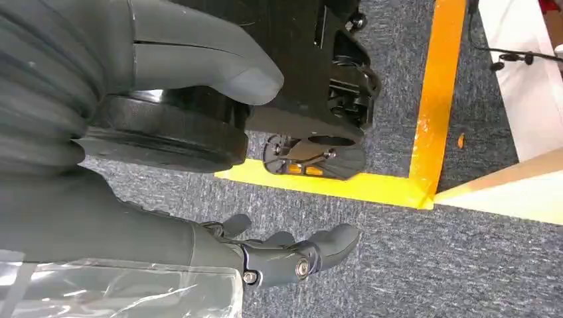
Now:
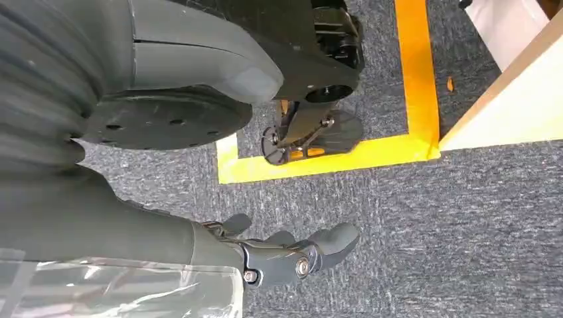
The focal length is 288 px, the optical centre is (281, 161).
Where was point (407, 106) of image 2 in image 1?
[414, 151]
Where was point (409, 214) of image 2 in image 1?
[388, 256]
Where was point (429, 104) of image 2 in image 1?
[436, 154]
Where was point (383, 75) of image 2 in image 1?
[398, 113]
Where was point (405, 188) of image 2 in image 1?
[390, 229]
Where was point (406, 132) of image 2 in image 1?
[406, 176]
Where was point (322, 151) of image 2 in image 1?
[321, 172]
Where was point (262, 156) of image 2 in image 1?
[261, 161]
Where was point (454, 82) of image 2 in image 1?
[465, 140]
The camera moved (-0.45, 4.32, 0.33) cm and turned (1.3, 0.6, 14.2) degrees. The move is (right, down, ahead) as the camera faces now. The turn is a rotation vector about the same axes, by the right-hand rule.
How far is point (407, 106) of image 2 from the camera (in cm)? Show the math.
Same point in image 1: (414, 151)
Lens distortion: small
Corrected for the turn = (414, 151) rotated by (-1.3, -0.6, -14.2) degrees = (404, 126)
Parallax in y = 126 - 106 = 20 px
Pixels from centre = 126 - 161 = -35 px
Depth = (focal length * move down - pixels from centre * move ahead) / parallax = (288 * 4.32 - (-35) * 0.33) / 20 = (1244.16 - (-11.55)) / 20 = 1255.71 / 20 = 62.8 cm
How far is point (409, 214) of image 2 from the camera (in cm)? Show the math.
Same point in image 1: (388, 256)
Lens distortion: small
Corrected for the turn = (388, 256) rotated by (-1.3, -0.6, -14.2) degrees = (406, 234)
Parallax in y = 234 - 214 = 20 px
Pixels from centre = 234 - 161 = 73 px
Depth = (focal length * move down - pixels from centre * move ahead) / parallax = (288 * 4.32 - 73 * 0.33) / 20 = (1244.16 - 24.09) / 20 = 1220.07 / 20 = 61.0 cm
